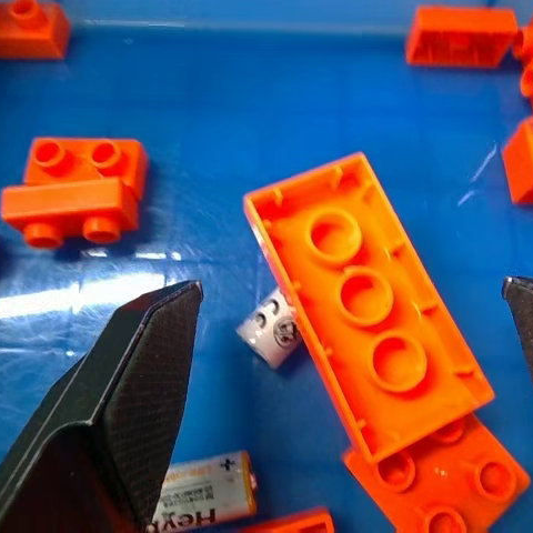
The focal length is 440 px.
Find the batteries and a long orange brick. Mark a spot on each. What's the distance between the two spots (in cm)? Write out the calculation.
Batteries: at (270, 329), depth: about 11.4 cm
Long orange brick: at (369, 301), depth: about 10.6 cm
Gap in the image plane: about 2.5 cm
Depth gap = 11.4 - 10.6 = 0.8 cm
Distance = sqrt(gap in the image plane^2 + depth gap^2) = sqrt(2.5^2 + 0.8^2) = 2.6 cm
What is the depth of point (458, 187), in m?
0.144
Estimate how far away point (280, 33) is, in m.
0.161
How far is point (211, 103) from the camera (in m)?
0.152
